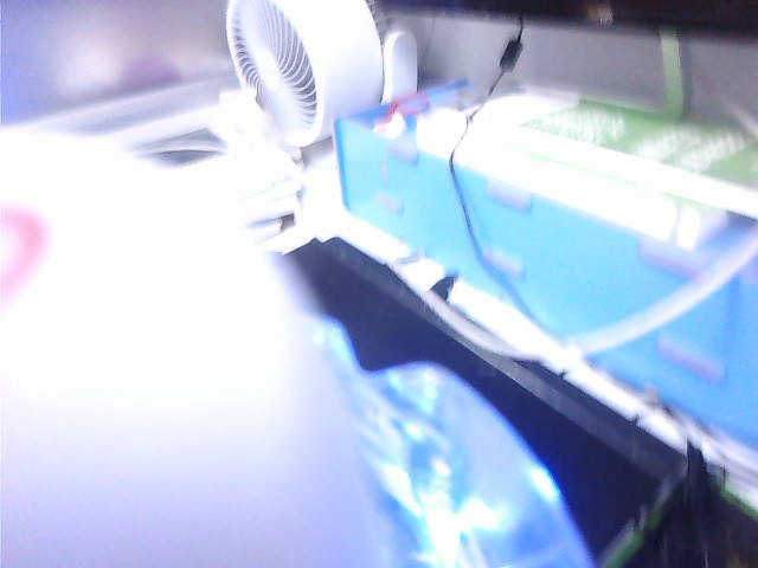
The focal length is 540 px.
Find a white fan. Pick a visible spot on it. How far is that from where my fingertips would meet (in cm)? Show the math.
Where the fingertips would meet: at (335, 491), depth ≈ 9.6 cm
White fan: at (320, 59), depth ≈ 61.1 cm
Forward = object depth − fingertip depth = 61.1 − 9.6 = 51.5 cm
Right of the fingertips ≈ -6.5 cm
Down from the fingertips ≈ -28.9 cm
Straight-line distance = √(forward² + right² + down²) = √(51.5² + (-6.5)² + (-28.9)²) = 59.4 cm
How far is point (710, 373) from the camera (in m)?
0.337
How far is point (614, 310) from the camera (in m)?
0.378
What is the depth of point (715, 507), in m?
0.309
